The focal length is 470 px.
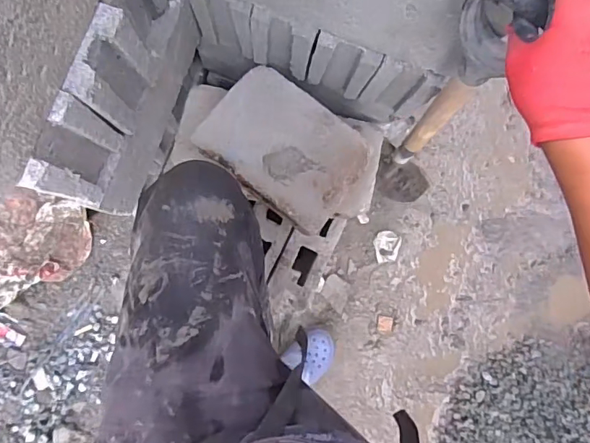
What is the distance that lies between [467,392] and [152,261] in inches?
46.22

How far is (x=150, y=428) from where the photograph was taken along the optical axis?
0.452 metres

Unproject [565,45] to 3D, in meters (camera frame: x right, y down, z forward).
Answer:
(0.212, -0.139, 0.360)

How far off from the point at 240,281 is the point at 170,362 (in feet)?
0.389

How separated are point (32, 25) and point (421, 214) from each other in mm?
1254

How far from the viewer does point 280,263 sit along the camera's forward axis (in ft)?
3.323

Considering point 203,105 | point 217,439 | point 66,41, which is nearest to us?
point 66,41

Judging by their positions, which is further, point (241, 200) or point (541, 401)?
point (541, 401)

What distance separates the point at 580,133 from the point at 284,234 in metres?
0.696

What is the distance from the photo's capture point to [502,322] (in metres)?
1.451

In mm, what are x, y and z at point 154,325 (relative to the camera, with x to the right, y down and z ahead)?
(-146, 105, 497)

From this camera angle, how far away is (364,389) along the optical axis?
1.391 m

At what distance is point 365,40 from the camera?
0.632m

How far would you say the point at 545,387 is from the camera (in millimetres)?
1377

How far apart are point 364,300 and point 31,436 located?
93.6cm

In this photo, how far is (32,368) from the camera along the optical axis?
1.228 metres

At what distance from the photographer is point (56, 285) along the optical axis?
1.271 meters

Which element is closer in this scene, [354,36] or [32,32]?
[32,32]

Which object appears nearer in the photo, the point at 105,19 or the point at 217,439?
the point at 105,19

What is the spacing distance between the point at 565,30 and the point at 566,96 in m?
0.052

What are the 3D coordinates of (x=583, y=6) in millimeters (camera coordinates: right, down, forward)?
(220, -165, 347)

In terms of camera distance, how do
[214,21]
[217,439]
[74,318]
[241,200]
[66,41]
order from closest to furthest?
[66,41], [217,439], [241,200], [214,21], [74,318]

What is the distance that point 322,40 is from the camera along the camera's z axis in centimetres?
65.2
